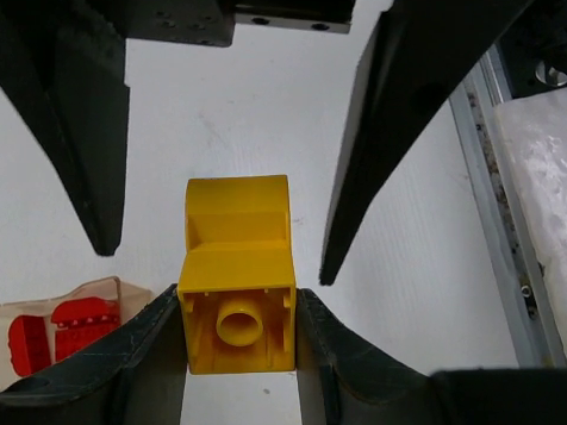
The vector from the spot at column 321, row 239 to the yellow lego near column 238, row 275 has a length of 11.9 inches.
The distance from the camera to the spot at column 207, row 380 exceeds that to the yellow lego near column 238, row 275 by 11.2 inches.
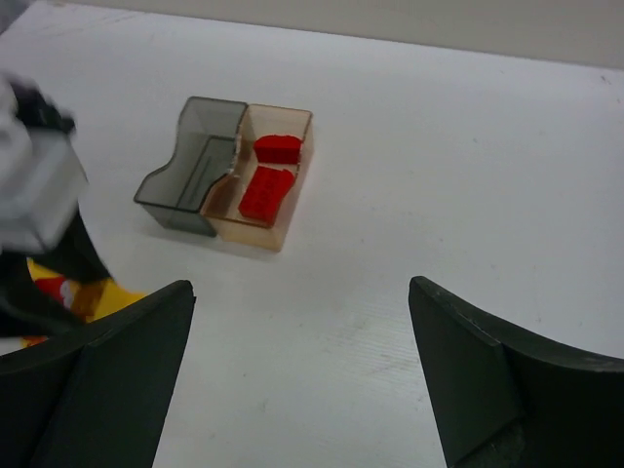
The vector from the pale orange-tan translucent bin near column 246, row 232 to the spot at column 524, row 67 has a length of 17.9 inches.
